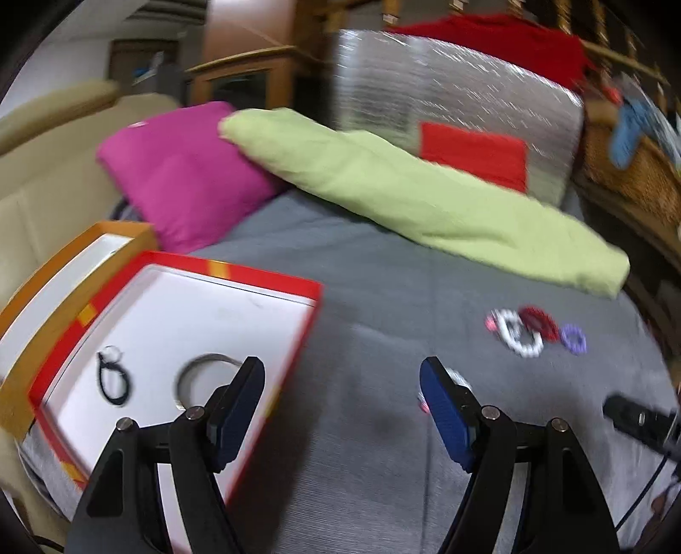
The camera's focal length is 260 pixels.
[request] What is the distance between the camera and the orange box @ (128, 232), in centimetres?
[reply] 31.0
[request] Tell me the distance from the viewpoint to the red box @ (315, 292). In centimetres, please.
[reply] 25.2
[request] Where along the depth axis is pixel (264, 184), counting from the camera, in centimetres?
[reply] 43.8
